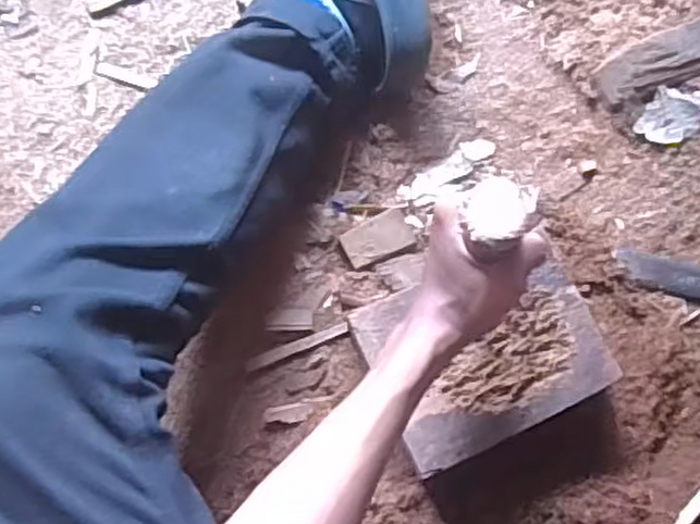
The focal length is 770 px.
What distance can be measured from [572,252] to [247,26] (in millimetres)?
336

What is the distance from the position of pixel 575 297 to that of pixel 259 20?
13.64 inches

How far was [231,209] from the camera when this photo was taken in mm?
546

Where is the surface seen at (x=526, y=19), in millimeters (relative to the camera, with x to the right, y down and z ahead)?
(169, -232, 716)

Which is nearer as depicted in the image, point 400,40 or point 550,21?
point 400,40

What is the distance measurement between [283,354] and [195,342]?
0.076 meters

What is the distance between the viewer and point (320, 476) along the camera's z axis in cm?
40.8

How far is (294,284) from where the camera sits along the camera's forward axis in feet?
2.175

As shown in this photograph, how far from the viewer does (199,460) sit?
2.032ft

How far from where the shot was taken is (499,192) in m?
0.436

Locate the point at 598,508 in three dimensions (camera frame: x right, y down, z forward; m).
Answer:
(0.201, 0.198, 0.616)

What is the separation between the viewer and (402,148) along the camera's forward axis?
0.698m

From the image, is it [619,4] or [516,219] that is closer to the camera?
[516,219]

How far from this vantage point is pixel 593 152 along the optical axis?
0.681 meters

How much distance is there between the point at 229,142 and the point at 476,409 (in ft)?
0.911

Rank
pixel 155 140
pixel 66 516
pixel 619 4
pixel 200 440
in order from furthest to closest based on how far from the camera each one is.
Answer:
pixel 619 4
pixel 200 440
pixel 155 140
pixel 66 516

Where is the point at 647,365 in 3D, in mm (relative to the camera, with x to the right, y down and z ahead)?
(250, 87, 636)

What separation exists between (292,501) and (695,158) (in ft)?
1.534

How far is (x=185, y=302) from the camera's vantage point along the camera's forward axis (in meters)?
0.510

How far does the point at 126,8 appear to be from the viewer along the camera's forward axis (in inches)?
28.85

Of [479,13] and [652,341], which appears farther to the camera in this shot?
[479,13]

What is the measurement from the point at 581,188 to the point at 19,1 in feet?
1.809

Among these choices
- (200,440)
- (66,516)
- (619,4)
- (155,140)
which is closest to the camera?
(66,516)
